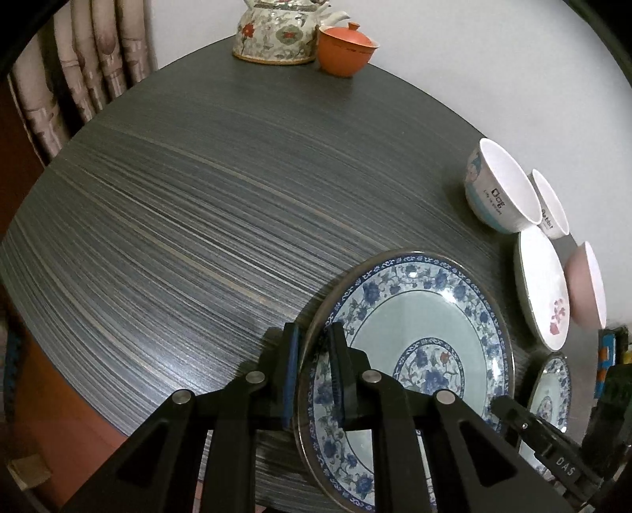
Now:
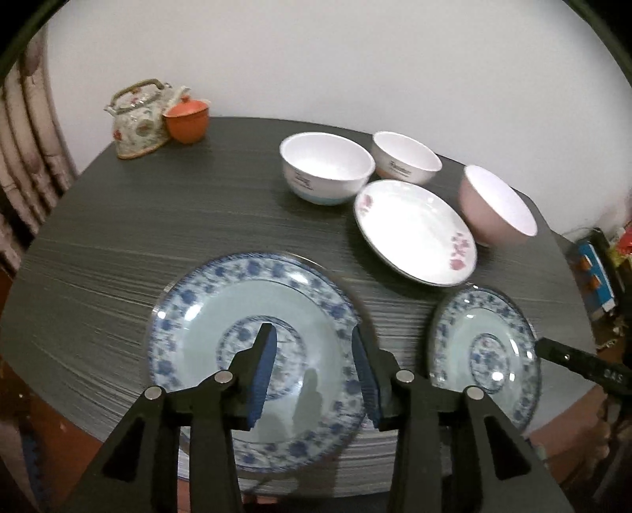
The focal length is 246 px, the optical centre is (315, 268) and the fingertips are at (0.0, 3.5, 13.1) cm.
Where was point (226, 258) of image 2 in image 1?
[420, 258]
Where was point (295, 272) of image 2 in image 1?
[471, 299]
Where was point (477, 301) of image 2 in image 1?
[554, 367]
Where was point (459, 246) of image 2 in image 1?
[558, 311]
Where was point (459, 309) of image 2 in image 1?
[546, 371]
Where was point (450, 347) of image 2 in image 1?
[532, 403]
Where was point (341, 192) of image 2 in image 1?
[511, 225]
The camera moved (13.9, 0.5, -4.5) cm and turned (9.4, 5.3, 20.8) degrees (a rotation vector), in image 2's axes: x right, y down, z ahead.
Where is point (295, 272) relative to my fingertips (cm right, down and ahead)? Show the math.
In image 1: (471, 299)
Lens distortion: too large to triangulate
Depth ≈ 22.5 cm
Right of the camera = (x − centre x) × depth ÷ focal length = (295 − 315) × 22.5 ÷ 246 = -1.8 cm
Down from the camera = (y − centre y) × depth ÷ focal length = (272 − 268) × 22.5 ÷ 246 = 0.4 cm
From the fingertips = (right, down, depth) − fingertips = (-1.8, 0.4, 22.5) − (0.0, 3.5, 13.1) = (-1.8, -3.1, 9.4) cm
Between the fingers? no
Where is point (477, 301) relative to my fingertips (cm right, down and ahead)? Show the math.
In image 1: (554, 367)
Lens distortion: too large to triangulate
Depth ≈ 24.4 cm
Right of the camera ≈ 19.2 cm
Down from the camera ≈ 4.0 cm
From the fingertips = (right, down, depth) − fingertips = (19.2, 4.0, 24.4) − (0.0, 3.5, 13.1) = (19.2, 0.5, 11.3) cm
Between the fingers? no
